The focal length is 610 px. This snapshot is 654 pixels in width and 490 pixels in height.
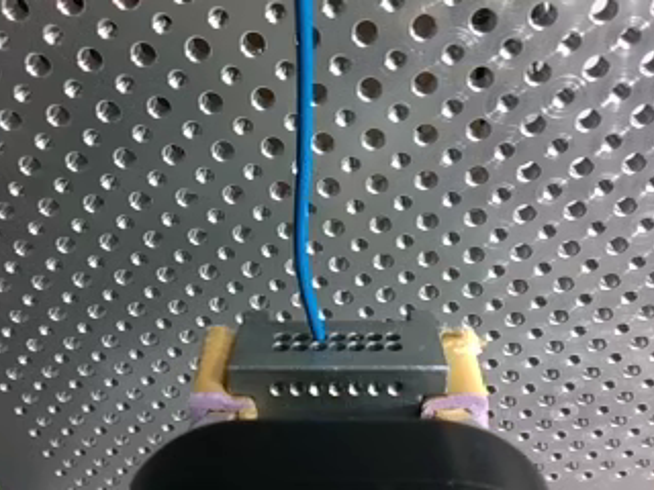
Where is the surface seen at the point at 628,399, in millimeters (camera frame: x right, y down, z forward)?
(159, 82, 323)

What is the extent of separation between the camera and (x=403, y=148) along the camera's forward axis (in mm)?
242

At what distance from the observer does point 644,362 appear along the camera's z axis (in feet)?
1.00

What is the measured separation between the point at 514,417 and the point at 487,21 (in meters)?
0.21

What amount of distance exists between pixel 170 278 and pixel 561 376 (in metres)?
0.20

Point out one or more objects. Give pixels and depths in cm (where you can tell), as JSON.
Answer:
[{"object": "blue cable", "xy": [303, 174]}, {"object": "dark connector block", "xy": [336, 370], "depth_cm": 10.9}]

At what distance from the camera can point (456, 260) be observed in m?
0.27

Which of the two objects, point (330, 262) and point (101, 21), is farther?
point (330, 262)

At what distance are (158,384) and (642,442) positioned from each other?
270 mm

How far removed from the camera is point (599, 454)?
350mm

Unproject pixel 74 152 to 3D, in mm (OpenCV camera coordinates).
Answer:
(-101, -37, 249)

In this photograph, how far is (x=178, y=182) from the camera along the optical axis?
0.26 meters

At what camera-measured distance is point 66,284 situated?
29.0 cm

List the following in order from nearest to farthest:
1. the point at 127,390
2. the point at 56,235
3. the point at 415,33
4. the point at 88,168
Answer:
the point at 415,33
the point at 88,168
the point at 56,235
the point at 127,390

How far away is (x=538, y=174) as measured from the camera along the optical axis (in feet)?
0.81

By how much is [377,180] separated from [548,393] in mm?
156

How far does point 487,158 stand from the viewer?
24.2cm

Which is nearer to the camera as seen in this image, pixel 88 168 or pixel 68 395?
pixel 88 168
